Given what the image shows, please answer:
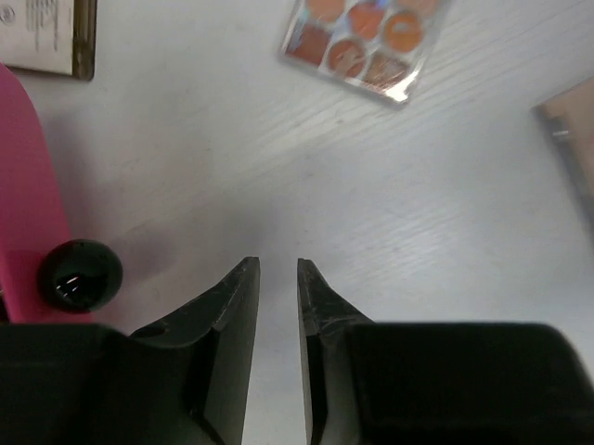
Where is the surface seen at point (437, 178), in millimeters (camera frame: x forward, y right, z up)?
(195, 79, 26)

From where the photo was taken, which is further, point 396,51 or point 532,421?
point 396,51

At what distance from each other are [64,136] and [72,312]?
0.376 feet

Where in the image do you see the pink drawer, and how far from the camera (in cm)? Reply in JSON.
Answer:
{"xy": [28, 167], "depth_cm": 14.0}

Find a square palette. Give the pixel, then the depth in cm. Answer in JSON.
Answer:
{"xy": [367, 42], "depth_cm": 18.1}

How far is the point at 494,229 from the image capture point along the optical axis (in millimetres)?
197

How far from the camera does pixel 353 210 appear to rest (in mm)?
201

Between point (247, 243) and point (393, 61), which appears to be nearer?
point (393, 61)

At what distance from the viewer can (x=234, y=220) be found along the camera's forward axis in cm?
20.7

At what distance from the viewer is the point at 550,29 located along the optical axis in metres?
0.178

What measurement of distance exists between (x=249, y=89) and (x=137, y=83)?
0.202 ft

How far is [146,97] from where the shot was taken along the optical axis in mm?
199

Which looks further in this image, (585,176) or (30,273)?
(585,176)

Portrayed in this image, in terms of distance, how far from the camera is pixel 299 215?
20.4cm

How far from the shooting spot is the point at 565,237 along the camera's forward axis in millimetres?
195

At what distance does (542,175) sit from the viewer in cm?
19.0

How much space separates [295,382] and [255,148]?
0.142 metres

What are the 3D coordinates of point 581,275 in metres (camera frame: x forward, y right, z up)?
(0.198, 0.160, -0.027)

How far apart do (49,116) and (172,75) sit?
0.248ft
